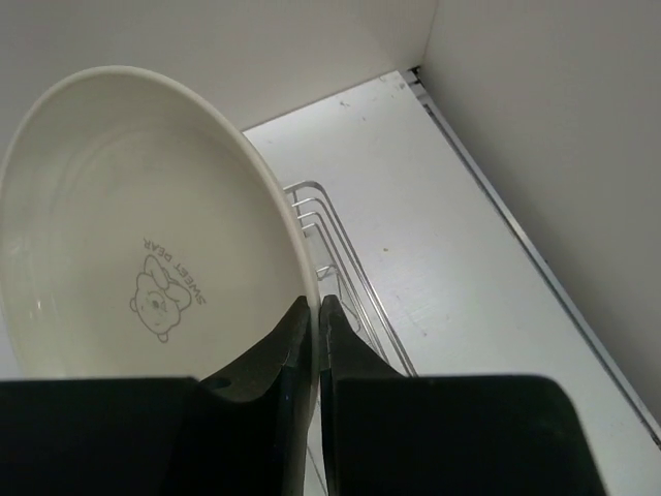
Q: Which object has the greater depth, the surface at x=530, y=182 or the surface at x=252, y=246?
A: the surface at x=530, y=182
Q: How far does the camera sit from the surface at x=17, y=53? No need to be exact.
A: approx. 38 centimeters
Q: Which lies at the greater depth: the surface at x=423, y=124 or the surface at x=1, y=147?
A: the surface at x=423, y=124
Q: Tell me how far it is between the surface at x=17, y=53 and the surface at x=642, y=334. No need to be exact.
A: approx. 74 centimeters
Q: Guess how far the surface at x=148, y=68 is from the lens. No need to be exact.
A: approx. 46 centimeters
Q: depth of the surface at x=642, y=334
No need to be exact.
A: approx. 49 centimeters
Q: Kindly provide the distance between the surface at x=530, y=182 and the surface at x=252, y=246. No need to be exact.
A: approx. 50 centimeters
